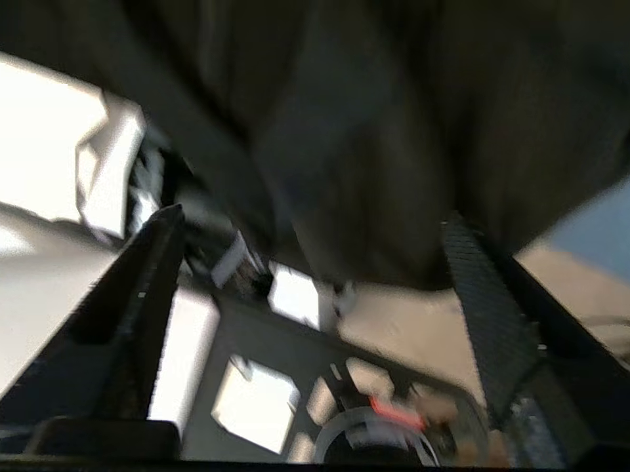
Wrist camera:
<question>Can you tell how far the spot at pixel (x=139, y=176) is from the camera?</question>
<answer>The camera is 776 millimeters from the spot at pixel (x=139, y=176).</answer>
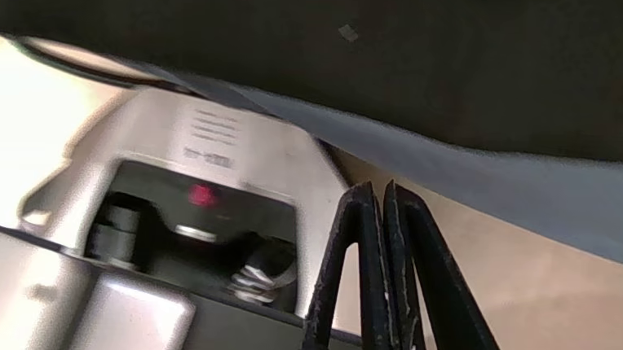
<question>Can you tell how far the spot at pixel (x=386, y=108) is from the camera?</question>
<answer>The camera is 279 millimeters from the spot at pixel (x=386, y=108).</answer>
